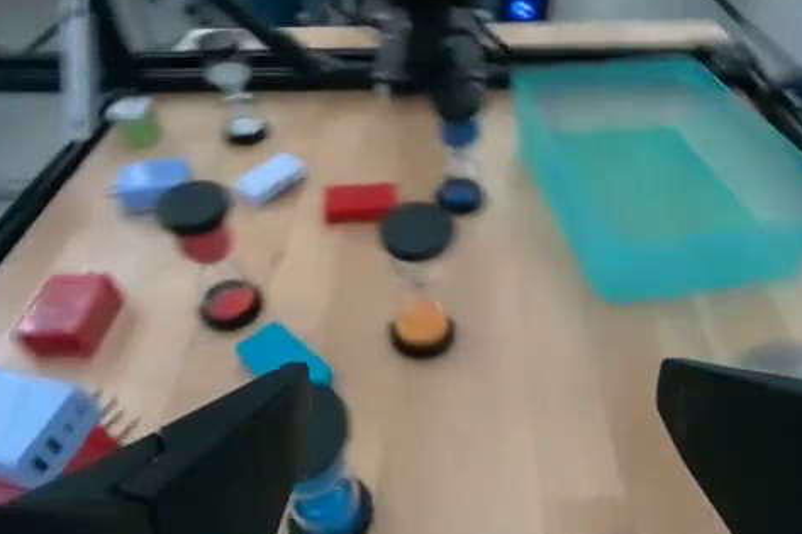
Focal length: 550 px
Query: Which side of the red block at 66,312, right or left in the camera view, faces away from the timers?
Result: left
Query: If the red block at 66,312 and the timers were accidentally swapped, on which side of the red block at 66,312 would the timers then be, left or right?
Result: left
